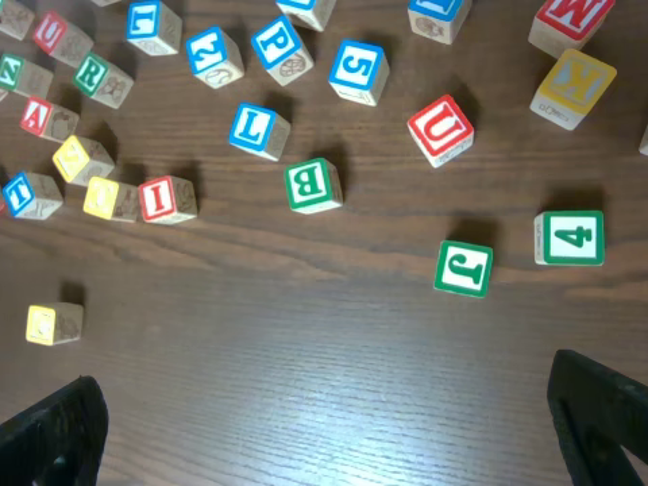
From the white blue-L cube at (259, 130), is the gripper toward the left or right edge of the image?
Right.
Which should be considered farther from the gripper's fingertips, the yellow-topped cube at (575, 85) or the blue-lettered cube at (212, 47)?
The blue-lettered cube.
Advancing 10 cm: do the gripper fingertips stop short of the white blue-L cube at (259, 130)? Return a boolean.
True
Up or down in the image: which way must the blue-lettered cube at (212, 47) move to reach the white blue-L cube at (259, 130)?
Down.
